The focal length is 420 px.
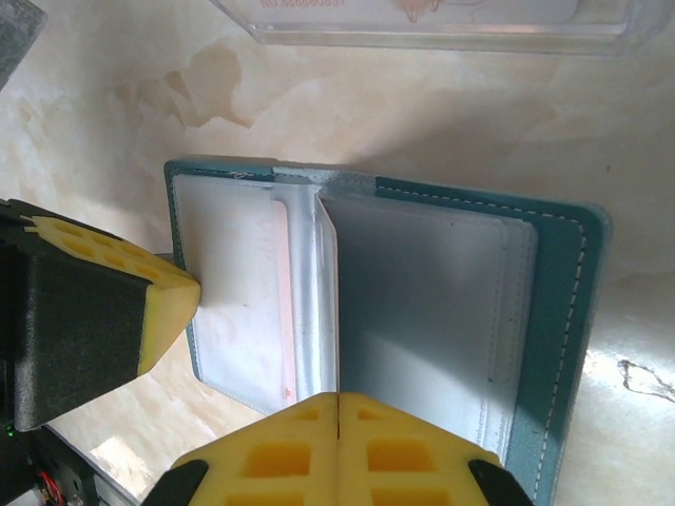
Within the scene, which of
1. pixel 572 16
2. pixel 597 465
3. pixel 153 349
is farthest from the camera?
pixel 153 349

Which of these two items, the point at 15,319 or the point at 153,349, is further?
the point at 153,349

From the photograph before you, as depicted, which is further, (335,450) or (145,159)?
(145,159)

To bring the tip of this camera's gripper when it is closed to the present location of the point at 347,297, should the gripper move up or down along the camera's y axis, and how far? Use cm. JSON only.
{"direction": "up", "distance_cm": 2.2}

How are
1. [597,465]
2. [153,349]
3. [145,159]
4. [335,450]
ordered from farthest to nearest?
[145,159] > [153,349] > [597,465] > [335,450]

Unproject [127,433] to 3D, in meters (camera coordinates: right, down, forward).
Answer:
(-0.141, 0.118, 0.275)

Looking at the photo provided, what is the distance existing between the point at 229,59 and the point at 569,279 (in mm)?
124

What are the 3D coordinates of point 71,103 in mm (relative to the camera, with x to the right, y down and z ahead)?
(-130, -75, 200)

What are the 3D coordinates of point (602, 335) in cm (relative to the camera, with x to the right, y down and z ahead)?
(6.5, 1.9, 10.1)

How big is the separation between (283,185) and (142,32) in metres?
0.089

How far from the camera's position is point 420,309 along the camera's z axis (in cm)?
11.9

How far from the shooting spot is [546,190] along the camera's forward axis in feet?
0.325

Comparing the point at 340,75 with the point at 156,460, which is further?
the point at 156,460

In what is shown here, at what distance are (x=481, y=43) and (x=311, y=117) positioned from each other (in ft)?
0.174

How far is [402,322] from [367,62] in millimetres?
74

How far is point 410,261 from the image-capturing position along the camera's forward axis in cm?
11.7

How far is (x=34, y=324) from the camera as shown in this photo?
0.116 metres

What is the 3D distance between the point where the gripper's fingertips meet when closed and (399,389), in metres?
0.042

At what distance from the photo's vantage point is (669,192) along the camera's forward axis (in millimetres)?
86

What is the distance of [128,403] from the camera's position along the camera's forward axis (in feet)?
0.853

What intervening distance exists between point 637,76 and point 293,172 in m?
0.092

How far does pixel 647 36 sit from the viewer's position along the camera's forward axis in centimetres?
8.2

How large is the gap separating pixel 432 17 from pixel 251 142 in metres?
0.071

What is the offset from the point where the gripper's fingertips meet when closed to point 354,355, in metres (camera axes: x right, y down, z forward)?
(0.005, -0.003, 0.044)

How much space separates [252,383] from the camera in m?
0.172

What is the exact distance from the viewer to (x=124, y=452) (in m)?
0.286

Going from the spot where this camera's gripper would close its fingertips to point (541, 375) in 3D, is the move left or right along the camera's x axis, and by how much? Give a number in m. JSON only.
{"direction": "right", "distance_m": 0.052}
